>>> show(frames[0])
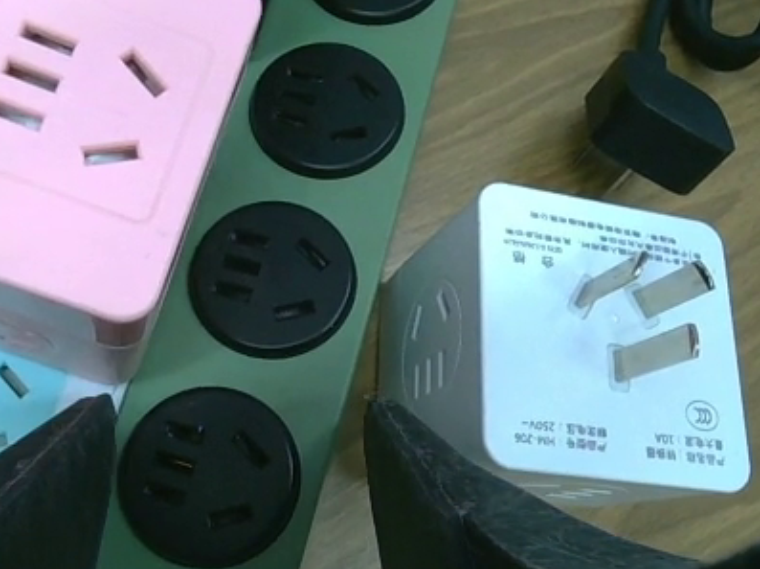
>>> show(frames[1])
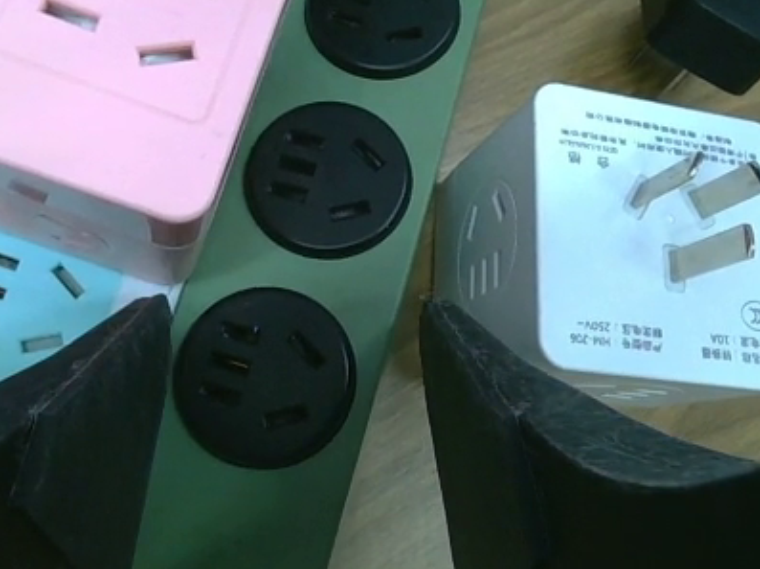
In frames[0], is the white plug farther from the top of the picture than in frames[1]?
Yes.
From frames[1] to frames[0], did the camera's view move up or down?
Up.
